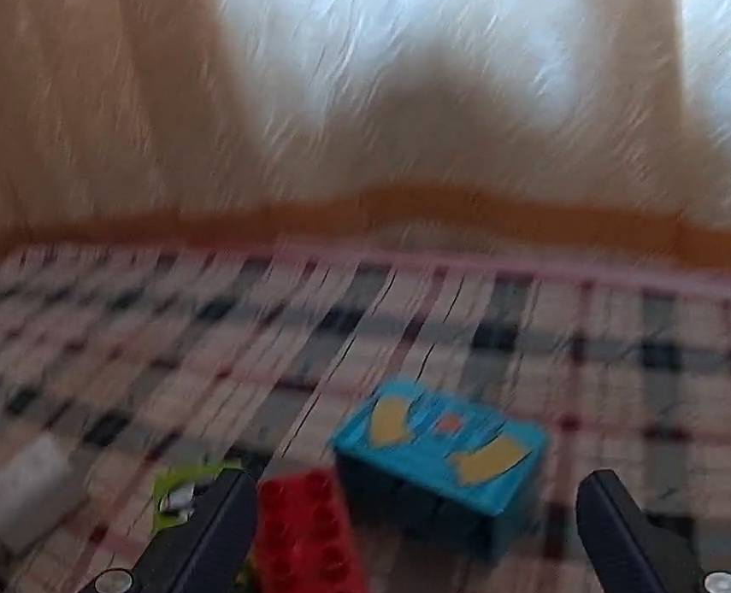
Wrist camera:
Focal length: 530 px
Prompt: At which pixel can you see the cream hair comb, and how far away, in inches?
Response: I can't spot any cream hair comb.

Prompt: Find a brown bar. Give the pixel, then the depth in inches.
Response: This photo doesn't show any brown bar.

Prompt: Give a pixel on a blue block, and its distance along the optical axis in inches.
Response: (443, 466), 5.9 inches

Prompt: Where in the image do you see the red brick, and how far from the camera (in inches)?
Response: (315, 569), 5.3 inches

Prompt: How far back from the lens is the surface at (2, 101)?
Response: 14.7 inches

